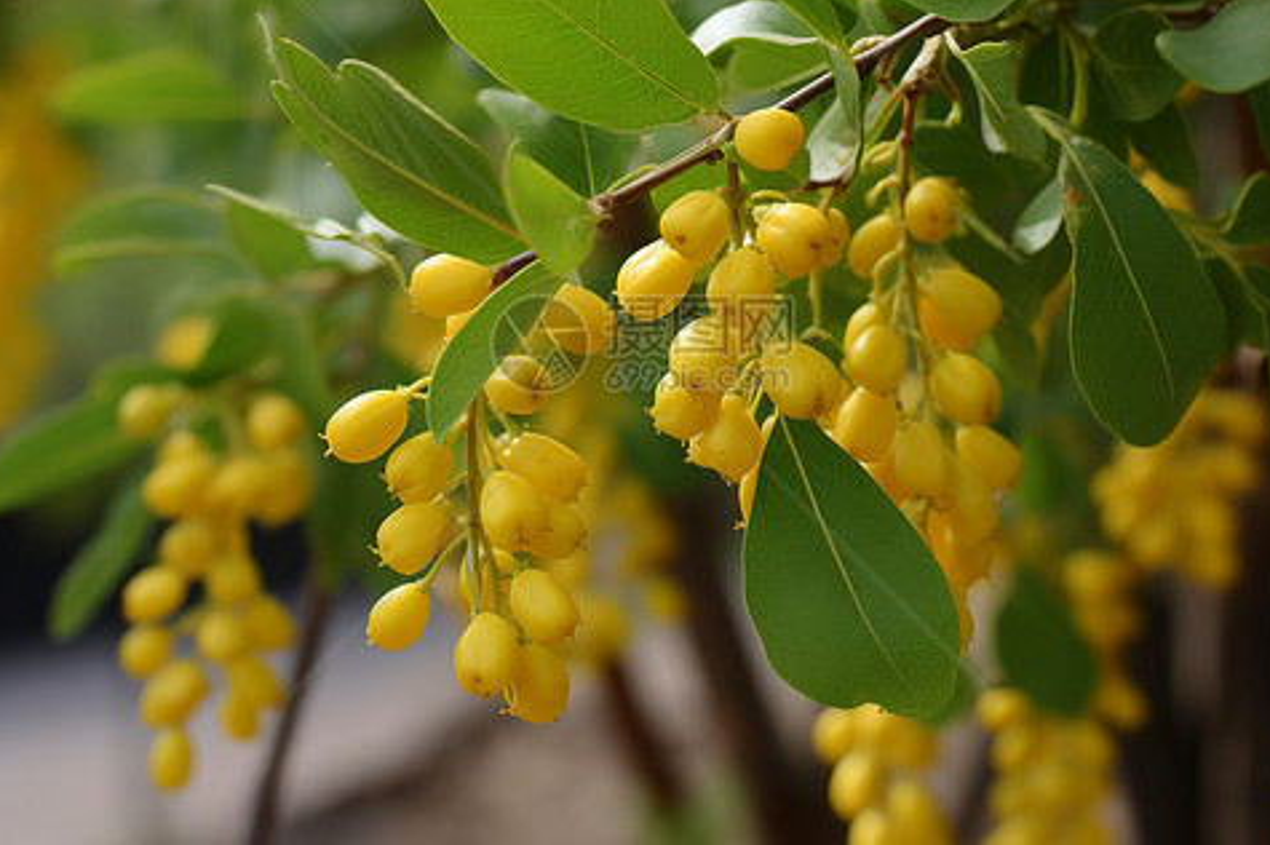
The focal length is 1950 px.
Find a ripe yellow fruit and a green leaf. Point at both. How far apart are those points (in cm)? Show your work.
Ripe yellow fruit: at (544, 463), depth ≈ 19.3 cm
Green leaf: at (1134, 300), depth ≈ 19.9 cm
Gap across the image ≈ 6.2 cm
Depth gap = 19.9 - 19.3 = 0.6 cm
Total distance = sqrt(gap across the image^2 + depth gap^2) = sqrt(6.2^2 + 0.6^2) = 6.2 cm
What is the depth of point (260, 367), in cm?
29.6
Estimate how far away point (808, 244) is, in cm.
18.4
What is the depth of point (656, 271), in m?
0.187
